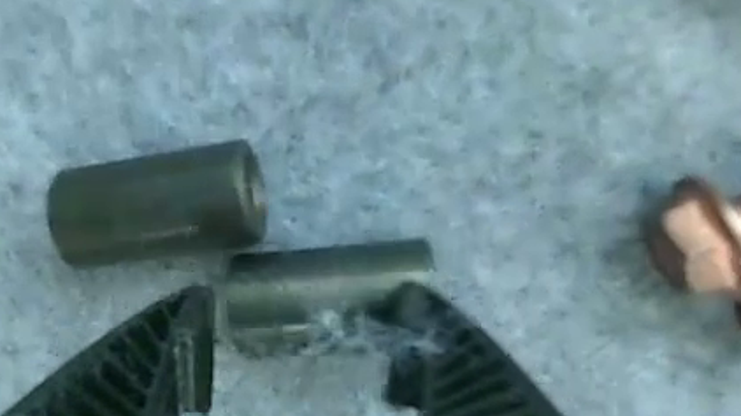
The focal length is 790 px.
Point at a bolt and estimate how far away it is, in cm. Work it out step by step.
Location: (713, 243)
Opposite edges: (731, 200), (736, 298)
Size in pixels = √((736 - 731)² + (298 - 200)²) = 98 px
Actual size ≈ 1.4 cm
Depth = focal length · actual size / size in pixels = 790 · 1.4 / 98 = 11.3 cm
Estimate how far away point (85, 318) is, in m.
0.145
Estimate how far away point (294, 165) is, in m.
0.135
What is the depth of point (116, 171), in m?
0.127
